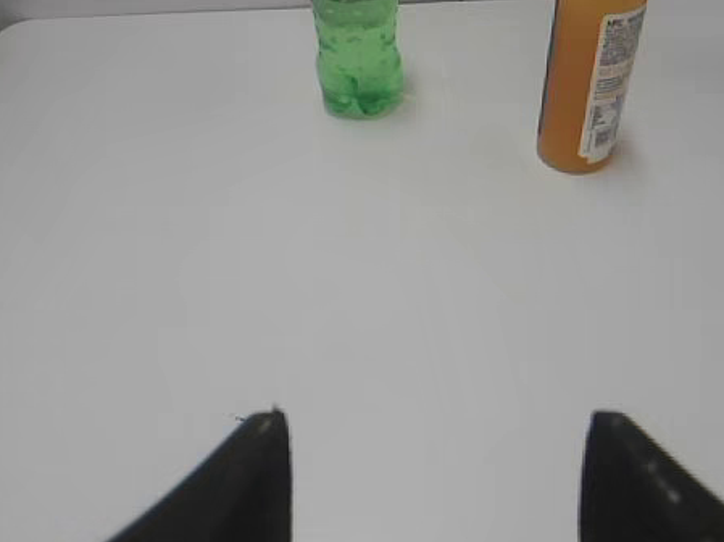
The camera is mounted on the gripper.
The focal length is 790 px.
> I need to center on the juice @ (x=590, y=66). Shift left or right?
right
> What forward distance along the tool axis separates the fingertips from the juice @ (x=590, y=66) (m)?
0.369 metres
